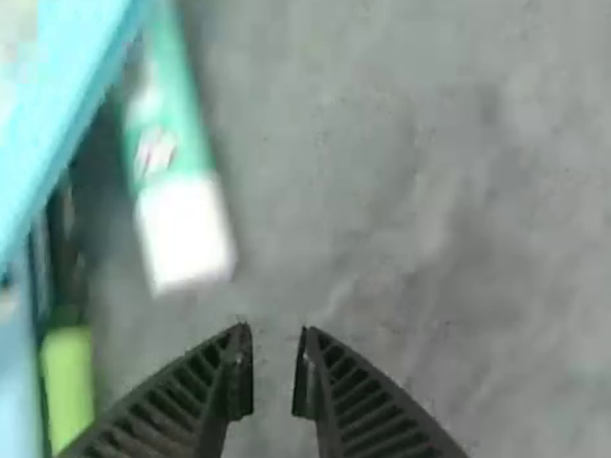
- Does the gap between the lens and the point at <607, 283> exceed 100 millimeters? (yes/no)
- yes
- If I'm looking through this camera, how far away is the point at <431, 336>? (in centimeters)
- 16.5 centimeters
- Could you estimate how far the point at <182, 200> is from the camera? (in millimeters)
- 147 millimeters
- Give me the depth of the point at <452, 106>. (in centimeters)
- 18.6 centimeters
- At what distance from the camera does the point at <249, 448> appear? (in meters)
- 0.145 meters
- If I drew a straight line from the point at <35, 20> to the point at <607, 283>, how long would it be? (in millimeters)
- 182 millimeters
